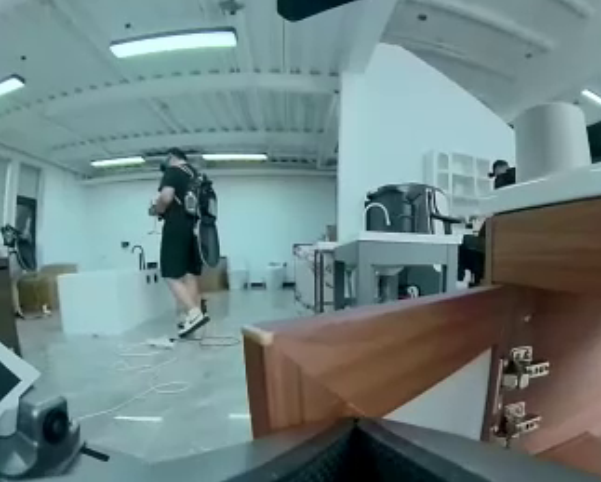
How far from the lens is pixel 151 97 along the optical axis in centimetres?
385.4

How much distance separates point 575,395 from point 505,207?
0.998ft

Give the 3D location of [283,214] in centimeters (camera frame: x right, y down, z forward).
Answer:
(-35.4, -54.6, 598.0)

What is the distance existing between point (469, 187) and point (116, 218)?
6901 mm

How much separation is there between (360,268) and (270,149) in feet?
15.906

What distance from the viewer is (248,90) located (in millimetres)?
3515

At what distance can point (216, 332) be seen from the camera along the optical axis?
2746 mm

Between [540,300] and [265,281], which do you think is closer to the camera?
[540,300]

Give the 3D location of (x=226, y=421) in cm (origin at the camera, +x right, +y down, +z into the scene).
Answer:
(-39.2, 85.5, 120.8)

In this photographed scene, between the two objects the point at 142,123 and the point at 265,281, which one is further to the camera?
the point at 265,281

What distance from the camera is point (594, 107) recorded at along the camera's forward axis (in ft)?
16.938

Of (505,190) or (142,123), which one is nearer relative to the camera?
(505,190)

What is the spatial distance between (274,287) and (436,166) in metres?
3.906

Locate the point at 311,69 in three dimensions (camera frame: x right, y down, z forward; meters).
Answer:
(0.075, -2.122, 3.296)

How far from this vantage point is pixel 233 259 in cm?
596.7

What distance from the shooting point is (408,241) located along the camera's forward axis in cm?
97.4

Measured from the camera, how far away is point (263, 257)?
234.96 inches

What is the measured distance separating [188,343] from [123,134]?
4.505m

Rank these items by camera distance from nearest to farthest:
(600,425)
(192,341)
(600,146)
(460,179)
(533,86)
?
1. (600,425)
2. (600,146)
3. (192,341)
4. (460,179)
5. (533,86)

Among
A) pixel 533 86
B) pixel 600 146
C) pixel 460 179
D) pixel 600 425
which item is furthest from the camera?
pixel 533 86

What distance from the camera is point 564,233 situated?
17.1 cm

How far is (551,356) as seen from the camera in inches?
9.50

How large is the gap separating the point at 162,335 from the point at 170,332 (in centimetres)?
12.6
